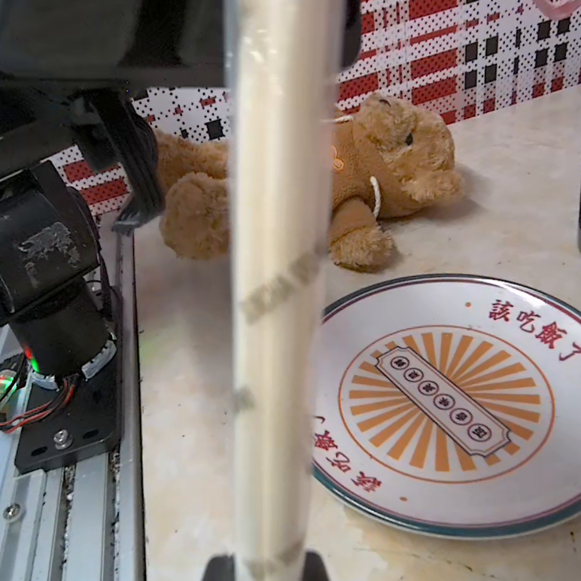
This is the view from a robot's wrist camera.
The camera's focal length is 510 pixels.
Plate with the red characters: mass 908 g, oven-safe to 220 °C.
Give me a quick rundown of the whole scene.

A long pale item in clear wrapping stands upright close to the camera, blocking the middle of the view. Behind it, a brown teddy bear lies on a pale tabletop near a white plate with a sunburst design and red Chinese characters. Black robot hardware on a metal rail is on the left, and a red, black and white patterned surface is at the back.

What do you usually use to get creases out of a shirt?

A clothes iron

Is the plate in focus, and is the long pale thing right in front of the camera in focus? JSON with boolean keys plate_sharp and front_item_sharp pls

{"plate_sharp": true, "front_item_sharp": false}

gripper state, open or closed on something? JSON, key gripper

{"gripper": "closed on something"}

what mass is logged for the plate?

908 g

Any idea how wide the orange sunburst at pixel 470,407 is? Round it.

0.12 m

